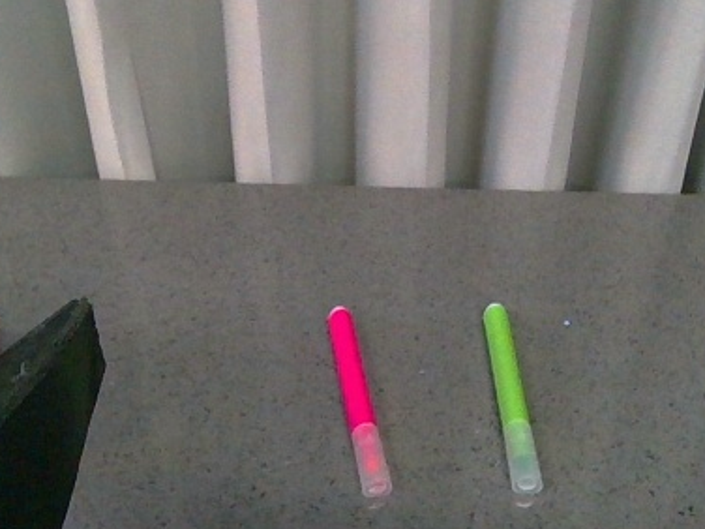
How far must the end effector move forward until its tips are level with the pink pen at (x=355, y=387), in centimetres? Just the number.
23.2
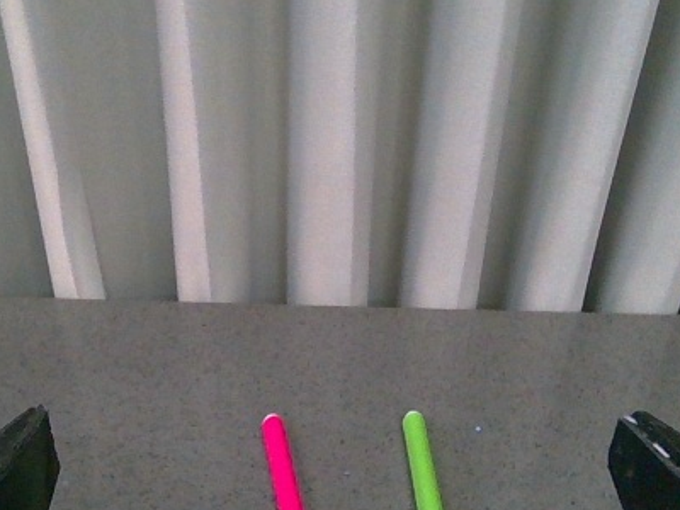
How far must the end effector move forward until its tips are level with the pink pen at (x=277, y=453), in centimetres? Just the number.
26.4
